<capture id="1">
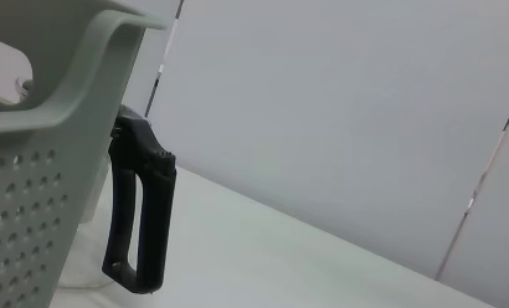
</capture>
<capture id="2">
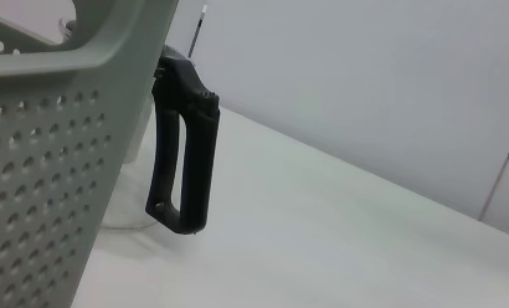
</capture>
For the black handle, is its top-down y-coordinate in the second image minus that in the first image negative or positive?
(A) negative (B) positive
(A) negative
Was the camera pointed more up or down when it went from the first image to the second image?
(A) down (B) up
(A) down
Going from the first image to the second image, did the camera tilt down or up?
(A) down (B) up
(A) down
